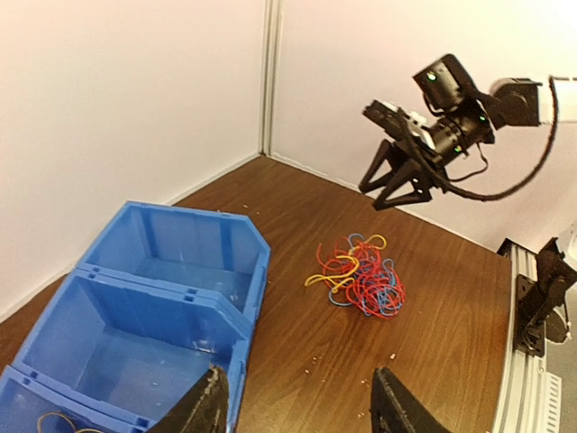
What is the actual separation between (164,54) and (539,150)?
781 mm

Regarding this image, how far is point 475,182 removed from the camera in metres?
0.605

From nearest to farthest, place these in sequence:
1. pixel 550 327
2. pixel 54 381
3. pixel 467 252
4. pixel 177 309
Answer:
1. pixel 54 381
2. pixel 177 309
3. pixel 550 327
4. pixel 467 252

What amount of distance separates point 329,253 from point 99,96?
496 mm

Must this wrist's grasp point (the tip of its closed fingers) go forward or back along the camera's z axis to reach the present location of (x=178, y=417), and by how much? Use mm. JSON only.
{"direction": "back", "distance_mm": 32}

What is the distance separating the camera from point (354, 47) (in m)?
0.602

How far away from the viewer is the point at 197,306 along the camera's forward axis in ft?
1.001

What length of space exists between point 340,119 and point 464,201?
0.363m

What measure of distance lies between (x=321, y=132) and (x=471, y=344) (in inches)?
23.77

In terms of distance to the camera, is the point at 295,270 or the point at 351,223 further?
the point at 351,223

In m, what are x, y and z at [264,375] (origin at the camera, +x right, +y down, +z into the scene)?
(-0.041, 0.192, 0.356)

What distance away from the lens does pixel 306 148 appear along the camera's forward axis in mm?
816

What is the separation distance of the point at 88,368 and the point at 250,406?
22.6cm

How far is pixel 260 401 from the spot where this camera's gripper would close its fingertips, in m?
0.288

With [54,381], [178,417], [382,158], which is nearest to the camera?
[178,417]

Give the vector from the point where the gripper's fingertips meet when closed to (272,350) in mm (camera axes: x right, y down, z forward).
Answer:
(-33, 115, 294)

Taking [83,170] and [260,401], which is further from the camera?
[83,170]

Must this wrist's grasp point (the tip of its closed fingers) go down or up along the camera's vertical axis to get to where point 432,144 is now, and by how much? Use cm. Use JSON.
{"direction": "up", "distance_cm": 15.2}

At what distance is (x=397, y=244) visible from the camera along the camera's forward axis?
0.581 metres

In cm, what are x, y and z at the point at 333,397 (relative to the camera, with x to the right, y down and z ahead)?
(4.6, 21.5, 33.9)

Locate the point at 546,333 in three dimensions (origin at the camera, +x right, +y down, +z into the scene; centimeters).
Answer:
(46.5, 20.0, 40.8)

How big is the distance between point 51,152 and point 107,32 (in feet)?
0.711

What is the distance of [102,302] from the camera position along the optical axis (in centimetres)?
33.2

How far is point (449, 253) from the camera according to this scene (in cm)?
57.4

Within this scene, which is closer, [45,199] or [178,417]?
[178,417]

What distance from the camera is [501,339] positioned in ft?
1.340

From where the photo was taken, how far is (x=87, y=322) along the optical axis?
1.077 feet
